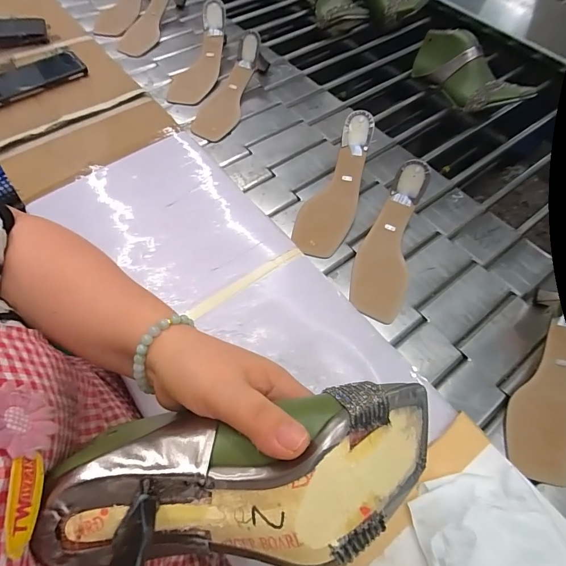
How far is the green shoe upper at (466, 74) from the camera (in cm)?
65.3
